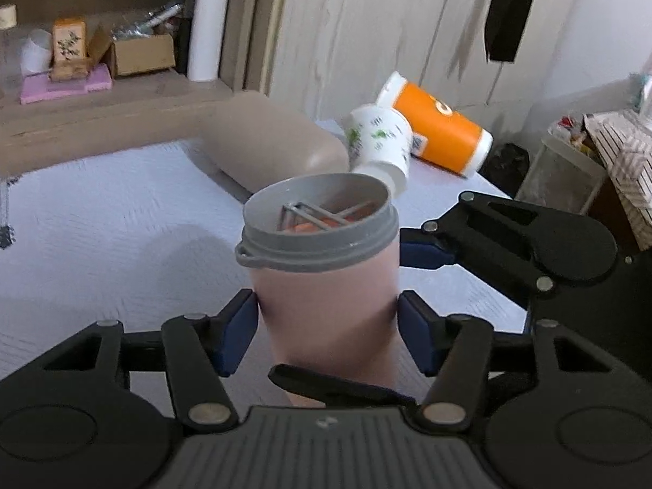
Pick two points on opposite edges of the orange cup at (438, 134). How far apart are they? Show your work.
Physical size ≈ 13.9 cm
Edges: (378, 96), (482, 163)
Apparent size = √((482 − 378)² + (163 − 96)²) = 124 px
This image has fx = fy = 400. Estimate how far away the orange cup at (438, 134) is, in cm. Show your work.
Distance from the camera = focal length × physical size / apparent size = 400 × 13.9 / 124 = 44.8 cm
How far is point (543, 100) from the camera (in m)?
1.333
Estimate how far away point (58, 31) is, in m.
0.580
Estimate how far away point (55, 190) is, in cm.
28.1
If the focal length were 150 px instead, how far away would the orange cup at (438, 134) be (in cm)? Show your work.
Distance from the camera = focal length × physical size / apparent size = 150 × 13.9 / 124 = 16.8 cm
